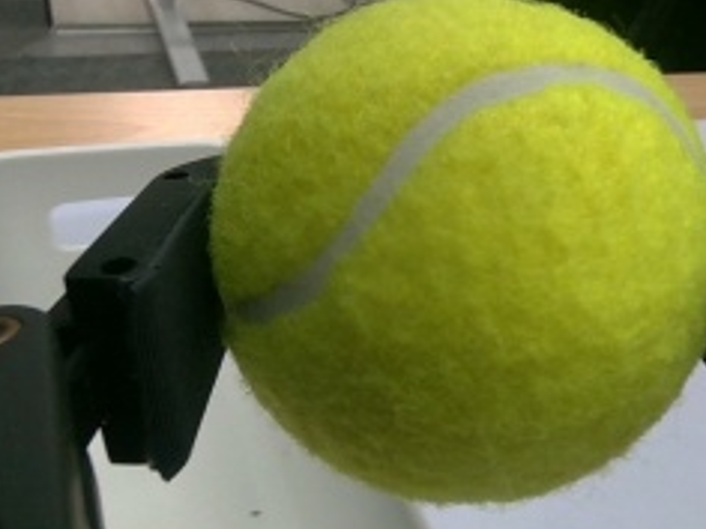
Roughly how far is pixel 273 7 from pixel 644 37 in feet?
3.627

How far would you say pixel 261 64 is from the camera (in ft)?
5.881

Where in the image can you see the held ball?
(468, 255)

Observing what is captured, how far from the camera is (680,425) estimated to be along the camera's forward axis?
299 millimetres

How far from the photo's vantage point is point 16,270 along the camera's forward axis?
0.234m

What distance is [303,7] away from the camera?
208.7 centimetres

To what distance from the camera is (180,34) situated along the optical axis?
67.29 inches

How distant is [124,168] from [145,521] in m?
0.121

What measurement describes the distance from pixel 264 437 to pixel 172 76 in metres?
1.560

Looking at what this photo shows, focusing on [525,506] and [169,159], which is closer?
[169,159]

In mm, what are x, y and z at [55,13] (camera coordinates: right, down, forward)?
(-766, -651, 1743)

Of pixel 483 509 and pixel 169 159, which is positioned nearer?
pixel 169 159

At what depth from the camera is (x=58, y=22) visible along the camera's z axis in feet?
5.647

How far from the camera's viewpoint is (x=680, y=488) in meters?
0.275

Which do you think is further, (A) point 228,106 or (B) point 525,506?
(A) point 228,106

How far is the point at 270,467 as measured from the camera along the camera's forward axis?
0.247 m

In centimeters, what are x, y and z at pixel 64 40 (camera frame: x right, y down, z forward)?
(-71.1, -55.7, 166.8)

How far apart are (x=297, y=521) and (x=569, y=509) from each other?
0.366ft
